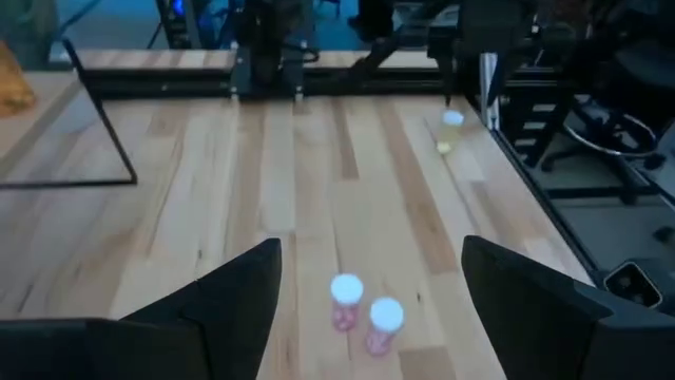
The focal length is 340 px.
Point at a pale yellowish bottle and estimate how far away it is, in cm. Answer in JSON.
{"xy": [448, 135], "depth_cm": 49.3}
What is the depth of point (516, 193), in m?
0.46
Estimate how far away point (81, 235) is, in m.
0.37
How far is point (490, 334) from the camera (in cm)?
9.0
